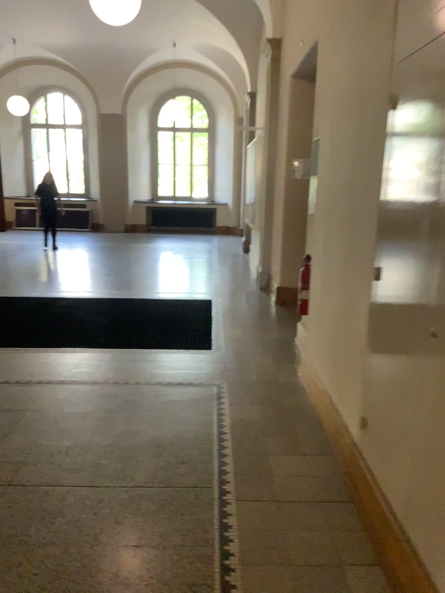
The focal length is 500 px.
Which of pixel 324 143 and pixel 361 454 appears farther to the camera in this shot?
pixel 324 143

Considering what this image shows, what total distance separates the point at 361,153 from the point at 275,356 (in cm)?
231

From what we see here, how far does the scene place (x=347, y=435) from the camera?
98.7 inches

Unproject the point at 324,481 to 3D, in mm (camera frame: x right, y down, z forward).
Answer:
(517, 965, 2492)

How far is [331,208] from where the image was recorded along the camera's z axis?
2.87 m

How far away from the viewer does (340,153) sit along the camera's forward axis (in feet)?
9.07

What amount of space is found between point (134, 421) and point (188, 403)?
43 cm

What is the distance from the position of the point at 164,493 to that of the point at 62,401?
4.12 feet

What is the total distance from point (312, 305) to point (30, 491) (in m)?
1.94

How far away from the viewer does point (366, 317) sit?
2170 millimetres

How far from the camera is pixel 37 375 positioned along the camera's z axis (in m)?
3.71

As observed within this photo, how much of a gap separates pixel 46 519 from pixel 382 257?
1.80m

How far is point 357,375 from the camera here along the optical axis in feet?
7.67

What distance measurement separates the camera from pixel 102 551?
1.98m

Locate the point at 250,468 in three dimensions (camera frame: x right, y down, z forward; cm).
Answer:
(15, 93, 259)

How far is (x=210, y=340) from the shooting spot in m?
4.65

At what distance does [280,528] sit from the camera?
214 cm

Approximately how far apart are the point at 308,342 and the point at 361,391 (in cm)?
110

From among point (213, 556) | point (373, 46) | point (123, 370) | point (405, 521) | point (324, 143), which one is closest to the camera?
point (405, 521)

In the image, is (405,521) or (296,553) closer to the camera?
(405,521)

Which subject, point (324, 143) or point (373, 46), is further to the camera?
point (324, 143)

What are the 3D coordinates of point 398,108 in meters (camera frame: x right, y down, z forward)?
(0.66, -0.67, 1.85)

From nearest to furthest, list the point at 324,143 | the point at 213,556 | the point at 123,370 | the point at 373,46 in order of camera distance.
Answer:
the point at 213,556, the point at 373,46, the point at 324,143, the point at 123,370
